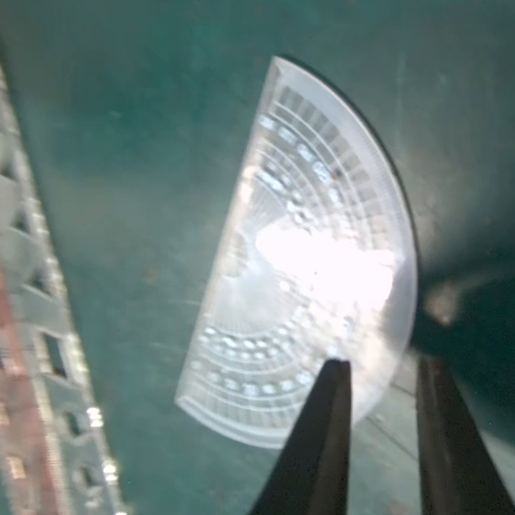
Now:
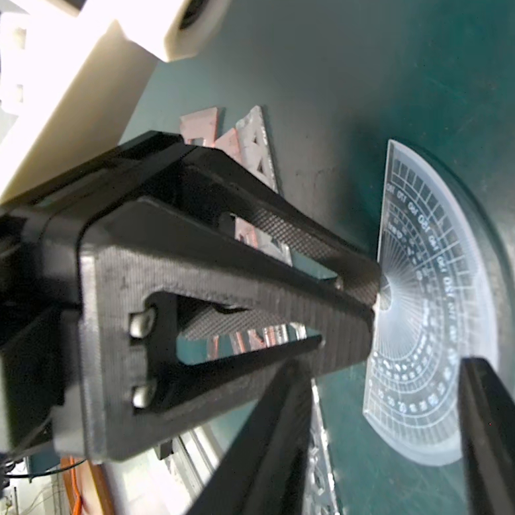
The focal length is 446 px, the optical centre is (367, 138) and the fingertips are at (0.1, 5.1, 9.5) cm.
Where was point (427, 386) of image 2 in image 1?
[297, 363]
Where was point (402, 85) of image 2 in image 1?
out of view
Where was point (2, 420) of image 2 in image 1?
out of view
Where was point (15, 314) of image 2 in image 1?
out of view
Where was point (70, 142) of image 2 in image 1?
out of view
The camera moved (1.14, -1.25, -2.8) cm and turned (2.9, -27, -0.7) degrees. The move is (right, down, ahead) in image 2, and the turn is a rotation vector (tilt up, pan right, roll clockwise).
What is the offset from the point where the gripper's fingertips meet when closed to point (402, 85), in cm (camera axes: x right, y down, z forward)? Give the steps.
Match in image 1: out of view, so can't triangulate
Depth ≈ 15.3 cm
Right of the camera = (x - centre x) · depth / focal length = (402 - 367) · 15.3 / 446 = 1.2 cm
Down from the camera = (y - centre y) · depth / focal length = (85 - 138) · 15.3 / 446 = -1.8 cm
Offset = (right, down, depth) - fingertips = (1.2, -1.8, 15.3) - (0.1, 5.1, 9.5) = (1.1, -6.9, 5.8) cm
Between the fingers? no
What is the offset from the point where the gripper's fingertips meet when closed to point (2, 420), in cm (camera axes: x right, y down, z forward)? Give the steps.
Match in image 1: out of view, so can't triangulate
Depth ≈ 9.7 cm
Right of the camera ≈ -8.0 cm
Down from the camera ≈ 5.7 cm
Offset = (right, down, depth) - fingertips = (-8.0, 5.7, 9.7) - (0.1, 5.1, 9.5) = (-8.1, 0.6, 0.2) cm
Between the fingers? no
